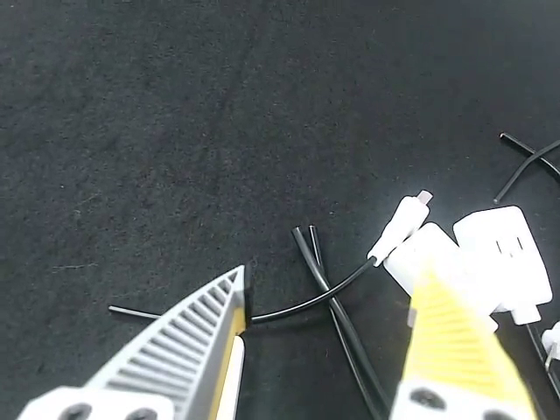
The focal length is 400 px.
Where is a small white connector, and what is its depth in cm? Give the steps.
Pixel: (411, 213)
Endpoints: (389, 221), (410, 234)
Span in the image = sqrt((410 - 389)**2 + (234 - 221)**2) = 25 px
True span ~ 1.2 cm
Distance = focal length * true span / span in the image = 400 * 1.2 / 25 = 19.2 cm
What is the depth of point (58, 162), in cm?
21.4
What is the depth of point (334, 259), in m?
0.20
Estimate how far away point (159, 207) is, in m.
0.21
